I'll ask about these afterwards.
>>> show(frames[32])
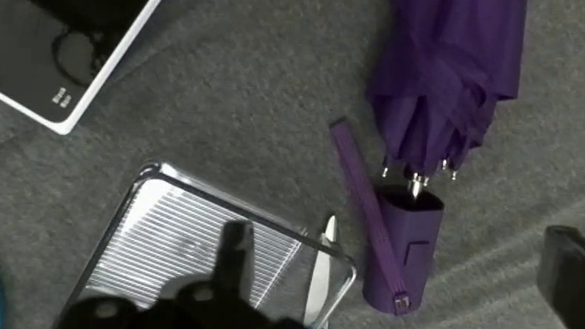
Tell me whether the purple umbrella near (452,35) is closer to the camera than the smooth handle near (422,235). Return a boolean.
true
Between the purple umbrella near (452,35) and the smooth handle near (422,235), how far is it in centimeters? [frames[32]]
about 12.5 cm
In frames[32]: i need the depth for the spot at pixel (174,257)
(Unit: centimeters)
about 32.5 cm
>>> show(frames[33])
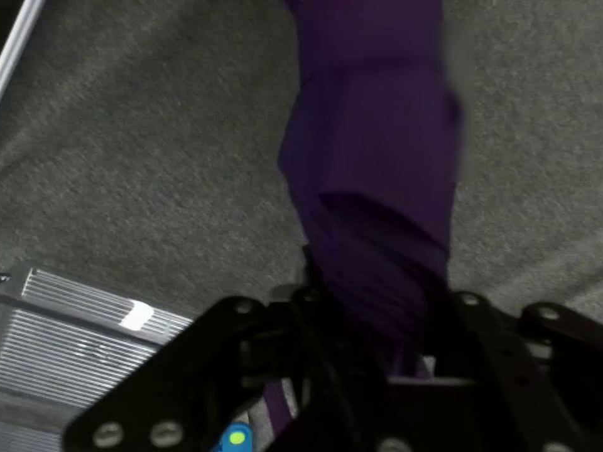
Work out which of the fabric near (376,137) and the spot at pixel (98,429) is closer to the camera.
the spot at pixel (98,429)
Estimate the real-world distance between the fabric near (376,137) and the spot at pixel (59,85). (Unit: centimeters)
about 16.7 cm
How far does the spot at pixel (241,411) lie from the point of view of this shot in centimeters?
about 11.6 cm
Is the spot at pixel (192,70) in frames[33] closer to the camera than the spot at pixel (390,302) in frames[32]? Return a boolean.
true
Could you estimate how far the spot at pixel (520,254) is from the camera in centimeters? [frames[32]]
about 38.9 cm
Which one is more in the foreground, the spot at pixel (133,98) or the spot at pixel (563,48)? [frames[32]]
the spot at pixel (133,98)
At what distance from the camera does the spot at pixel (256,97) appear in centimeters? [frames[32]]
about 30.0 cm
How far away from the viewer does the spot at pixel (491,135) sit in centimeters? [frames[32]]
about 34.4 cm
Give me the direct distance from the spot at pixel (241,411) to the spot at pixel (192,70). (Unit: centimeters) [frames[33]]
about 16.8 cm
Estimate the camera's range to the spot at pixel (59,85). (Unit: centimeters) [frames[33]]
about 21.6 cm
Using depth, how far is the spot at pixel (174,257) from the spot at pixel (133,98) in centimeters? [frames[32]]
about 10.0 cm
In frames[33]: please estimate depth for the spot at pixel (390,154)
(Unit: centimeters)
about 13.0 cm
